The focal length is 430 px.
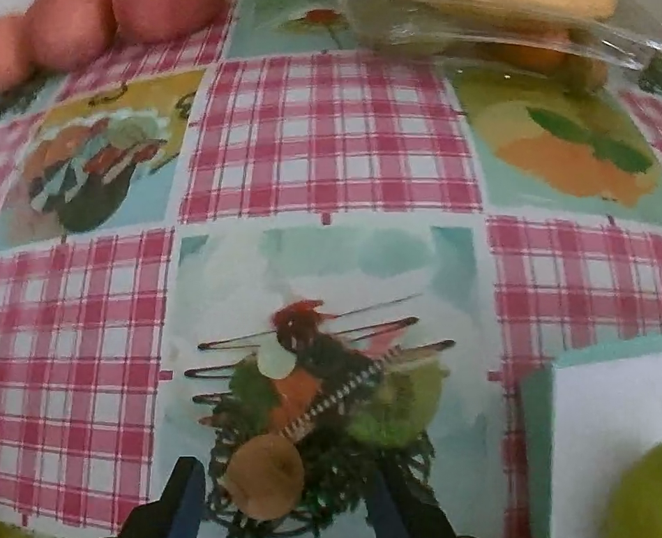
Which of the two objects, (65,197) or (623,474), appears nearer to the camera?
(623,474)

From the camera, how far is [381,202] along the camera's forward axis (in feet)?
0.553

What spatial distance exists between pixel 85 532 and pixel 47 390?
62 millimetres

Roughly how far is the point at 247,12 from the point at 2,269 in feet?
0.761

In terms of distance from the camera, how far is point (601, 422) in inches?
4.90

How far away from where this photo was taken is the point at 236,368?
0.478 feet

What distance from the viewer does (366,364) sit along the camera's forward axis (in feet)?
0.472

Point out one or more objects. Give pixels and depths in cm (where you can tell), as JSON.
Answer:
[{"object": "clear plastic box", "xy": [494, 33]}, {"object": "green fruit", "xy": [661, 521]}, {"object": "white tray", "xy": [633, 368], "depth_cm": 13.0}]

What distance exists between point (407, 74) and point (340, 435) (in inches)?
7.20

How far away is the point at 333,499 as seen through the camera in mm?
124

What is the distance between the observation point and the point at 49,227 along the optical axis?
182 millimetres

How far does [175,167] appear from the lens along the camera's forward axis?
0.188 metres

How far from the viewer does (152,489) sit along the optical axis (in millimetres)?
127

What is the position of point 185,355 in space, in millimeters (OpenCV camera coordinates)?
(-53, 31, 149)

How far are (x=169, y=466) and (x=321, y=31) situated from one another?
253mm

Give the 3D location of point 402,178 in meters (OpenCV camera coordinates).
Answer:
(0.029, -0.038, 0.173)

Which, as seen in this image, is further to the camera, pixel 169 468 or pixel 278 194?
pixel 278 194
